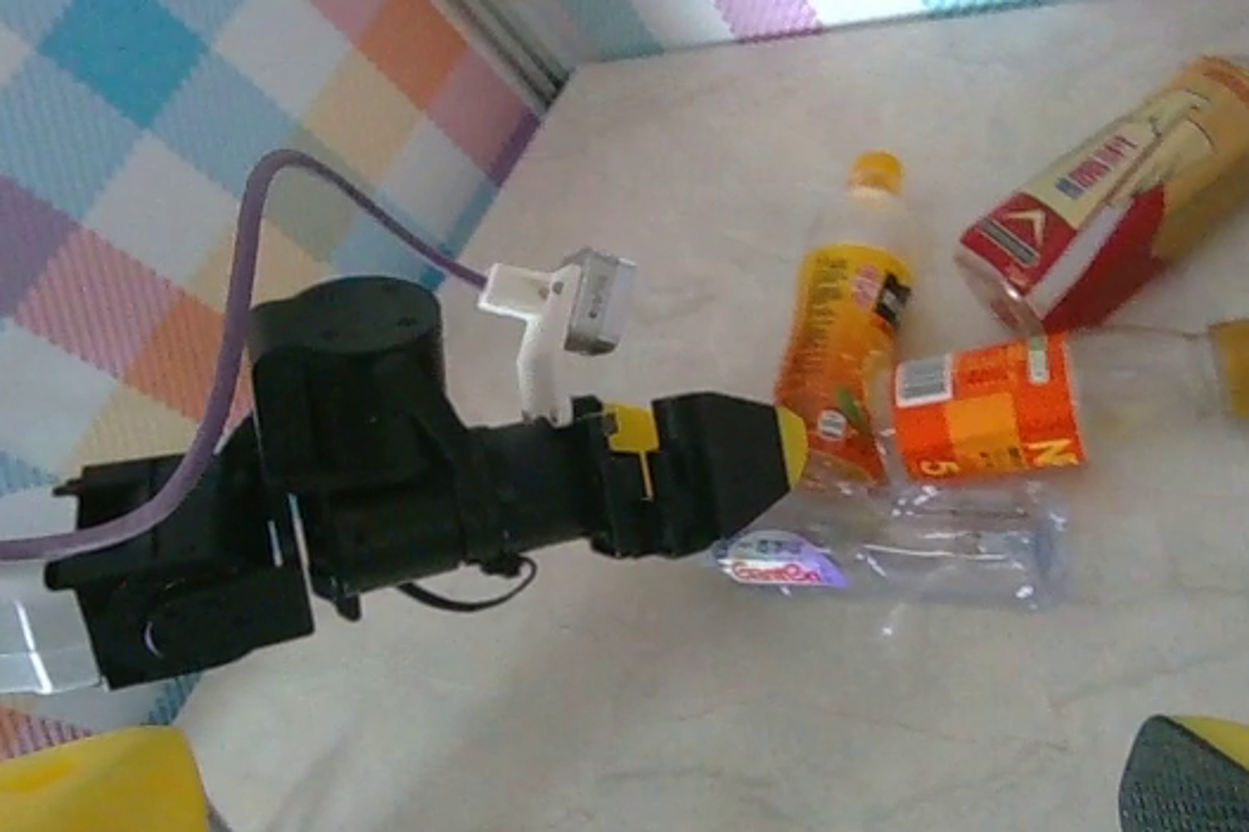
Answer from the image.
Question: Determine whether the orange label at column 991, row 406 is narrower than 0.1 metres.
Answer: Yes.

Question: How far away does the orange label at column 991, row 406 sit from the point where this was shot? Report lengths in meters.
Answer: 0.401 metres.

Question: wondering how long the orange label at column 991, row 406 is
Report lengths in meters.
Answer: 0.078 metres.

